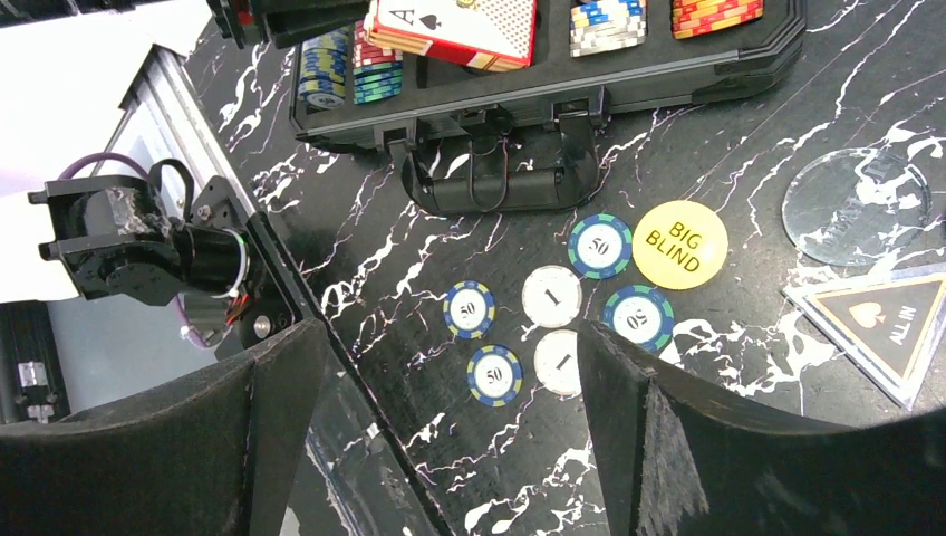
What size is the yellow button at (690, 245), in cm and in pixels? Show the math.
Real span: about 5.0 cm
Opposite edges: (633, 245), (727, 245)
Span in pixels = 727 - 633 = 94 px
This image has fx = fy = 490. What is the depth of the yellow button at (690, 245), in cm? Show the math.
Distance from the camera = focal length * real span / span in pixels = 490 * 5.0 / 94 = 26.1 cm
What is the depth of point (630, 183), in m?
0.29
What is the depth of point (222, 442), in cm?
8.8
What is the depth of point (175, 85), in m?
0.56
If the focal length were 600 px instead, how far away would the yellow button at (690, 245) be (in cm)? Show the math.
Distance from the camera = focal length * real span / span in pixels = 600 * 5.0 / 94 = 31.9 cm
